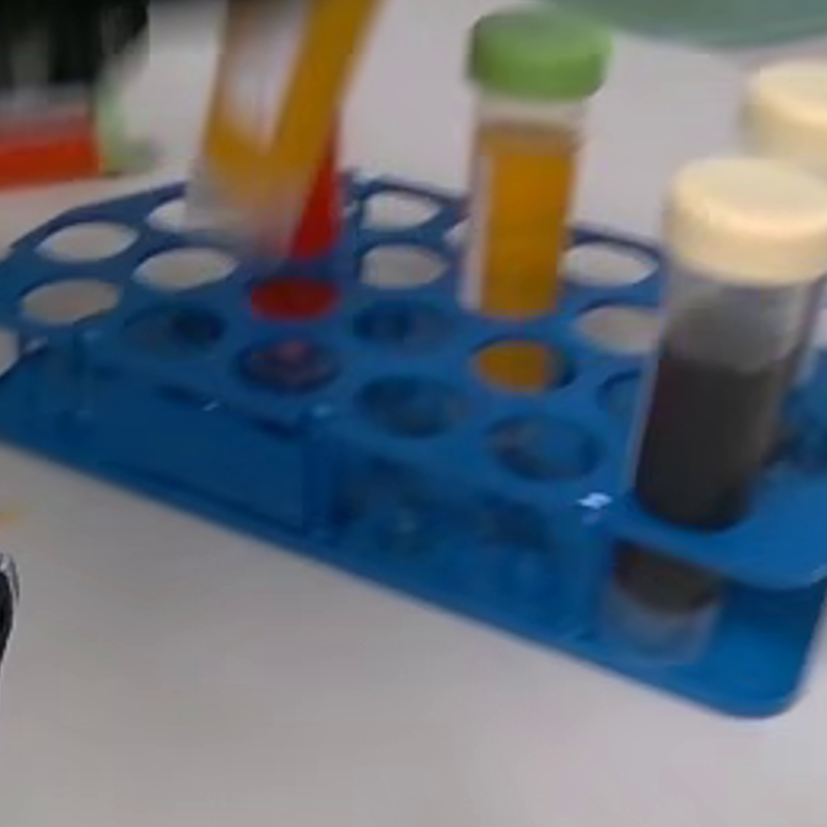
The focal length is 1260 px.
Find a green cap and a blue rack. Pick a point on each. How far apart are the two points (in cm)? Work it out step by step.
Green cap: at (532, 52), depth ≈ 28.5 cm
Blue rack: at (348, 440), depth ≈ 29.1 cm
Difference across the image ≈ 9.8 cm
Depth difference = 29.1 - 28.5 = 0.6 cm
Total distance = √(difference across the image² + depth difference²) = √(9.8² + 0.6²) = 9.8 cm
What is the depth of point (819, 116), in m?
0.26
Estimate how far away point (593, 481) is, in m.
0.28
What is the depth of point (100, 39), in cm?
25.5
